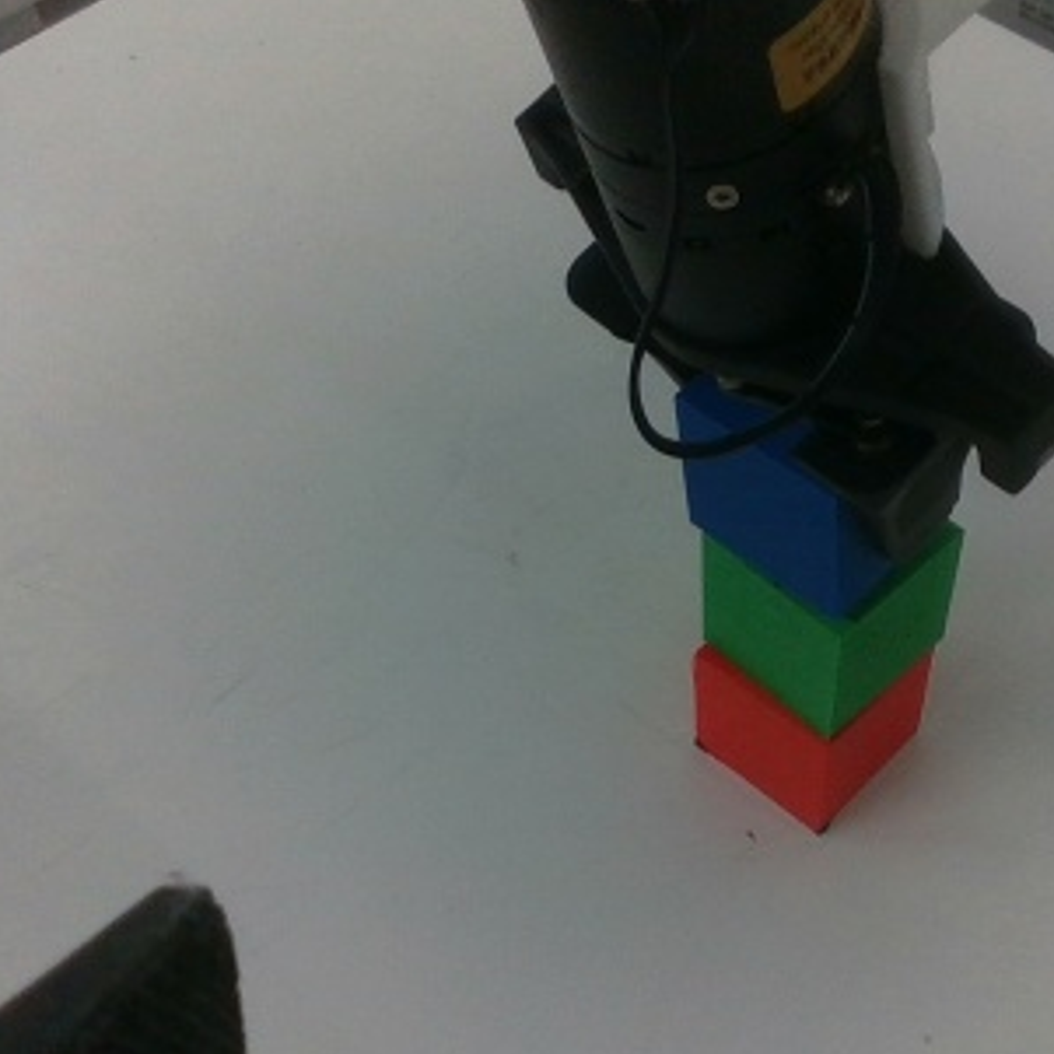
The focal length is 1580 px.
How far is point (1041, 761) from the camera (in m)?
0.487
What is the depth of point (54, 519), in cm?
55.8
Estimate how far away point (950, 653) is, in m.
0.512
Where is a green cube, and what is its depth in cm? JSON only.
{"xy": [824, 660], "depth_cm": 40.9}
